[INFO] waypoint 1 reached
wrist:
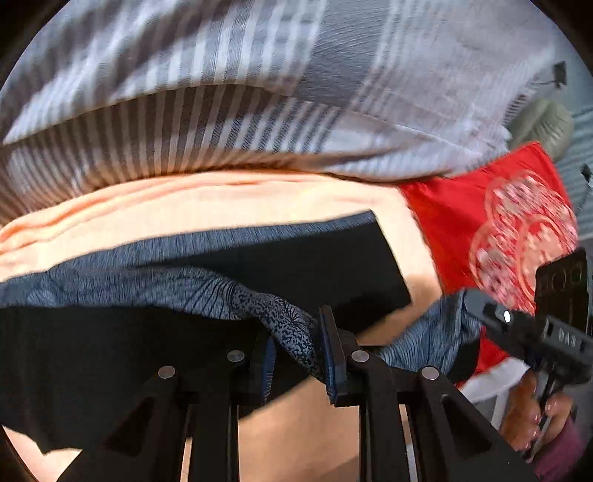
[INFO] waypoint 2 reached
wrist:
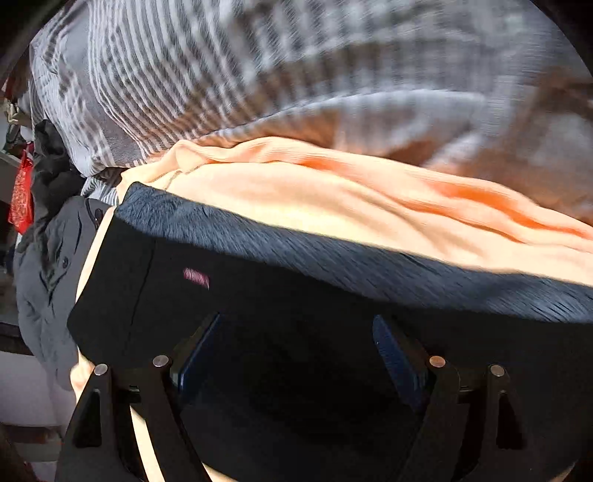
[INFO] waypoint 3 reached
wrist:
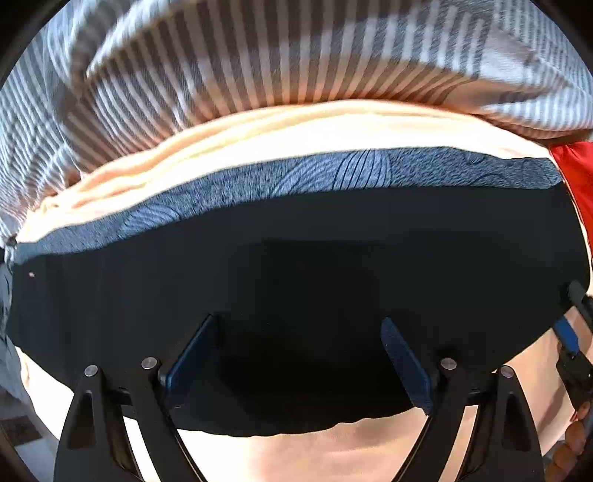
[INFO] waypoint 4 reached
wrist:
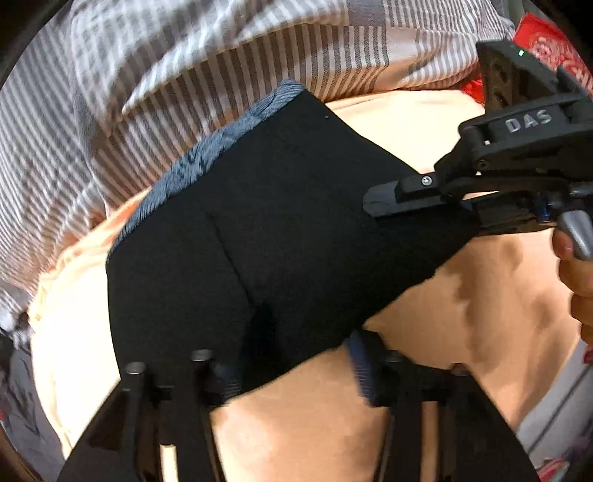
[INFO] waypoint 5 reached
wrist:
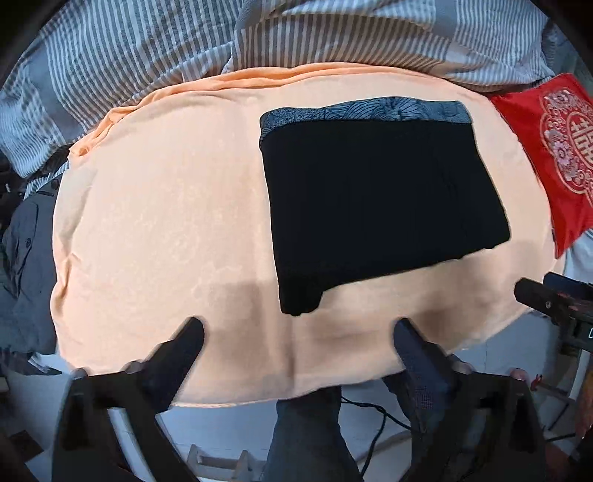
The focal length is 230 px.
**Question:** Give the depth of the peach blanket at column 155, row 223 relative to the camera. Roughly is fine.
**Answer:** About 26 cm.

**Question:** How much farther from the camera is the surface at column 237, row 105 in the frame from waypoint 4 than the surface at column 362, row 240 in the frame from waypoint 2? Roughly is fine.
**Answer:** 9 cm.

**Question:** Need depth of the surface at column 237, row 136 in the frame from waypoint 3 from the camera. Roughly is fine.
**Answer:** About 16 cm.

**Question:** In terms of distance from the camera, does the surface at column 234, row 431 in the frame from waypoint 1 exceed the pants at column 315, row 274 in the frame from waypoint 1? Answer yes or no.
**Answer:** No.

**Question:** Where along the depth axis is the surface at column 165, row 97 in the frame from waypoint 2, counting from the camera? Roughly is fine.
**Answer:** About 15 cm.

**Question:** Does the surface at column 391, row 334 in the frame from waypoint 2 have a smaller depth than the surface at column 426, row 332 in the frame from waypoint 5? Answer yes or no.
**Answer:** Yes.

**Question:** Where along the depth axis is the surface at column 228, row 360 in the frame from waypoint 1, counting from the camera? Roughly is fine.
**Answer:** About 7 cm.

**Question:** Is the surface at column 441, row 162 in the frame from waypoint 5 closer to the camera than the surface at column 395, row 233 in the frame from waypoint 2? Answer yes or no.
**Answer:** No.

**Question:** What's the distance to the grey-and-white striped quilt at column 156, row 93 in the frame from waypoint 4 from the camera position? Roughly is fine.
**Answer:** About 16 cm.

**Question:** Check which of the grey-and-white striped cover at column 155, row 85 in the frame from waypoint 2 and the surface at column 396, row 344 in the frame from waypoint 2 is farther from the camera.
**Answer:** The grey-and-white striped cover at column 155, row 85 in the frame from waypoint 2.

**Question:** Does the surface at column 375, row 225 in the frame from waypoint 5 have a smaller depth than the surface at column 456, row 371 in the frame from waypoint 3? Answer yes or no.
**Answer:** No.

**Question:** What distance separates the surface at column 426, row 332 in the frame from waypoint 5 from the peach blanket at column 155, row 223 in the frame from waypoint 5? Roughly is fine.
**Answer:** About 39 cm.

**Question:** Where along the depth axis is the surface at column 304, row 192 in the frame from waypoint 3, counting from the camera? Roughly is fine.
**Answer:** About 16 cm.

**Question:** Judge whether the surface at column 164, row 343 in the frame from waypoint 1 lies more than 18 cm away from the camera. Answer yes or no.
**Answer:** No.

